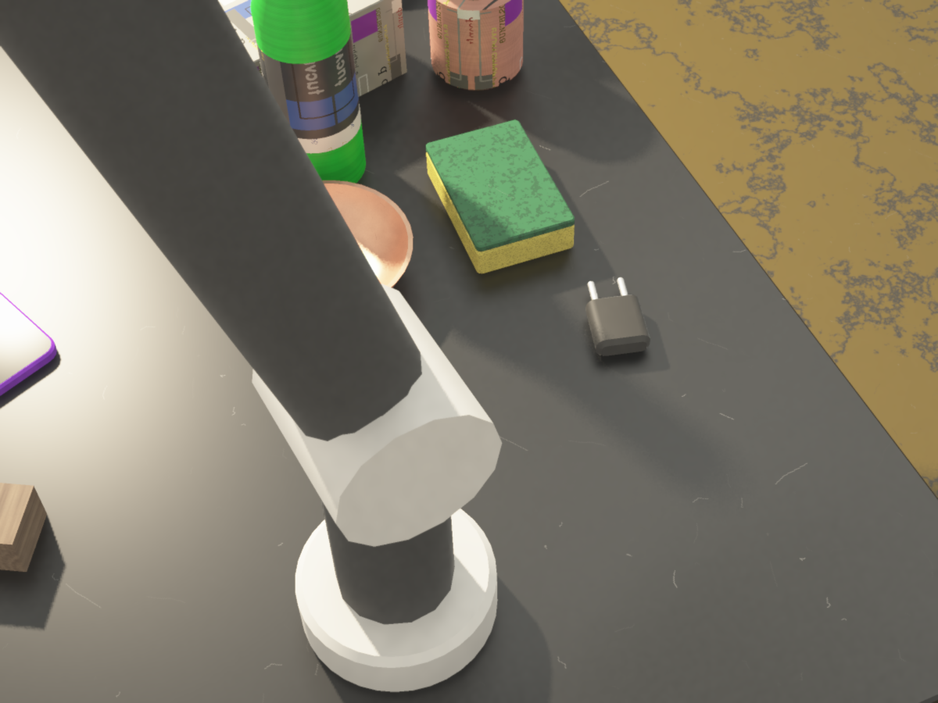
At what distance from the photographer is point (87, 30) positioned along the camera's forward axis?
1.280ft

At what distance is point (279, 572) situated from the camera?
78.6 cm

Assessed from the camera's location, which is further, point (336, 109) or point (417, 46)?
point (417, 46)

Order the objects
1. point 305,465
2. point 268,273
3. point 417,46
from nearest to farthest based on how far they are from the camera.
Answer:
point 268,273 < point 305,465 < point 417,46

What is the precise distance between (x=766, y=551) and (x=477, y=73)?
41.4 centimetres

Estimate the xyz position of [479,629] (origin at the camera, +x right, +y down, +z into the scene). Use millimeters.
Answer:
(5, 143, 732)

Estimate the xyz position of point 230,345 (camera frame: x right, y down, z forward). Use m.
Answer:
(-0.149, -0.004, 0.890)

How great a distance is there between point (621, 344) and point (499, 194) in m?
0.14

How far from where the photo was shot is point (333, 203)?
0.52 metres

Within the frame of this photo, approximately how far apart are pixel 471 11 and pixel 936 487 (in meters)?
0.86

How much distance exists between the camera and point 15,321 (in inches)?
35.28

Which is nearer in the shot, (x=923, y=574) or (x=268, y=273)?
(x=268, y=273)

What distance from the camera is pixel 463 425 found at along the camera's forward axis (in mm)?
598

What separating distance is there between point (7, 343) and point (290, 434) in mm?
338

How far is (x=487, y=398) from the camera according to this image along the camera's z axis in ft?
2.82

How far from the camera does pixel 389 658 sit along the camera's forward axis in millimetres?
714

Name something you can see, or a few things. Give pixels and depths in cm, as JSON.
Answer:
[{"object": "sponge", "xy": [499, 196], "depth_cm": 92.7}]

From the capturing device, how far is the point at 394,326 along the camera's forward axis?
0.57m
